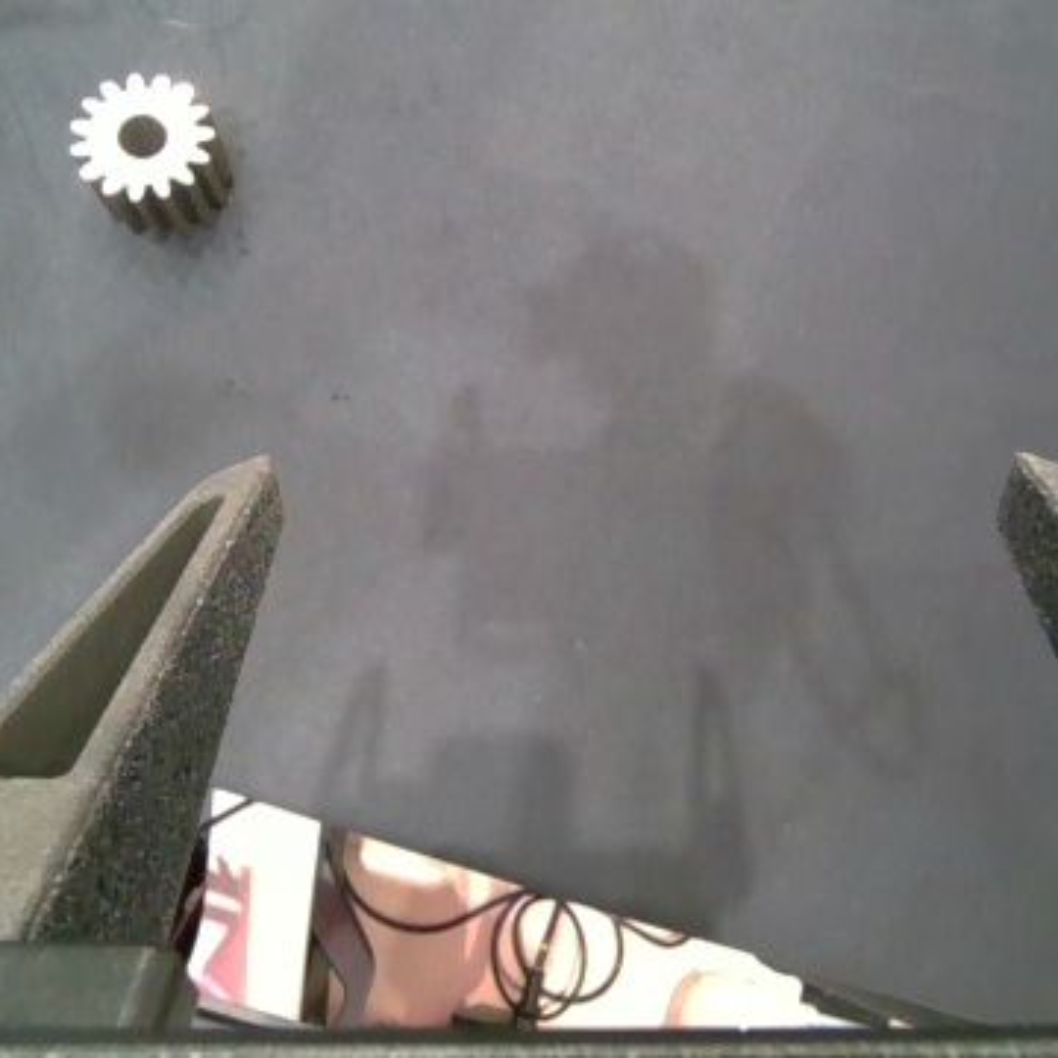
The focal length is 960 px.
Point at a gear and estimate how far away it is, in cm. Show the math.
Pixel: (151, 148)
Opposite edges: (100, 198), (207, 111)
Apparent span = √((207 - 100)² + (198 - 111)²) = 138 px
Real span ≈ 4.2 cm
Distance = focal length · real span / apparent span = 960 · 4.2 / 138 = 29.2 cm
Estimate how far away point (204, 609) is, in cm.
10.0
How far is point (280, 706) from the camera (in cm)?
28.4
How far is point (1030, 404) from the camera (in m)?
0.32
